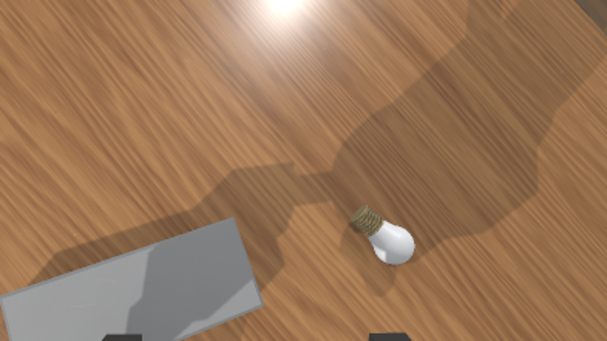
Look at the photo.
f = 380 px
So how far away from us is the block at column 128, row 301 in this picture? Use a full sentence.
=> The photo places the block at column 128, row 301 at a depth of 14.1 centimeters.
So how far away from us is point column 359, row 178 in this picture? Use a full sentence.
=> The photo places point column 359, row 178 at a depth of 22.1 centimeters.
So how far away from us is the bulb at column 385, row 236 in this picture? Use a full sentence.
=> The photo places the bulb at column 385, row 236 at a depth of 19.9 centimeters.
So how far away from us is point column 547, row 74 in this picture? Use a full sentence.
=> The photo places point column 547, row 74 at a depth of 29.2 centimeters.
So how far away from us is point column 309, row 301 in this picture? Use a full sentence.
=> The photo places point column 309, row 301 at a depth of 19.3 centimeters.
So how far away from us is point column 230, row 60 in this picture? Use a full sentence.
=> The photo places point column 230, row 60 at a depth of 21.1 centimeters.
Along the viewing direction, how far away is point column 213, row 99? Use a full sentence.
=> The camera sees point column 213, row 99 at a depth of 20.2 centimeters.
